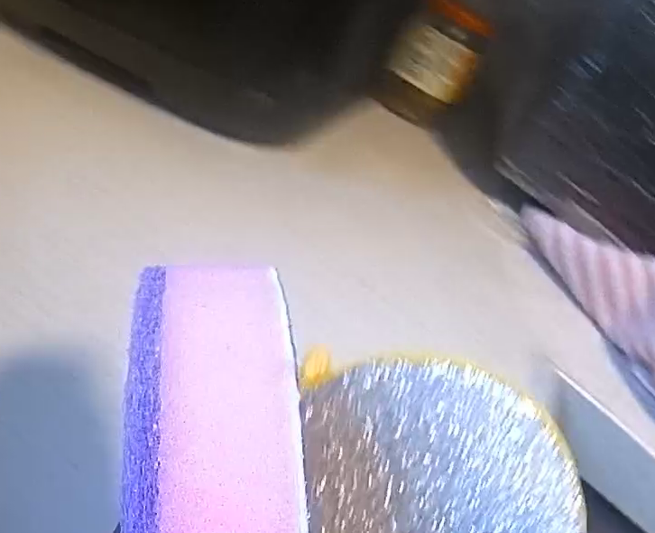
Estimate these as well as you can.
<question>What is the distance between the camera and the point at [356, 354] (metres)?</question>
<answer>Somewhere near 0.325 metres.</answer>
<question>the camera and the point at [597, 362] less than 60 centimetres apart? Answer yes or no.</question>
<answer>Yes</answer>
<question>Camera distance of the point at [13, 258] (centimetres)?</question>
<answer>It's about 26.7 centimetres away.</answer>
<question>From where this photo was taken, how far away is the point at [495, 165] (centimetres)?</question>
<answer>That's 54.9 centimetres.</answer>
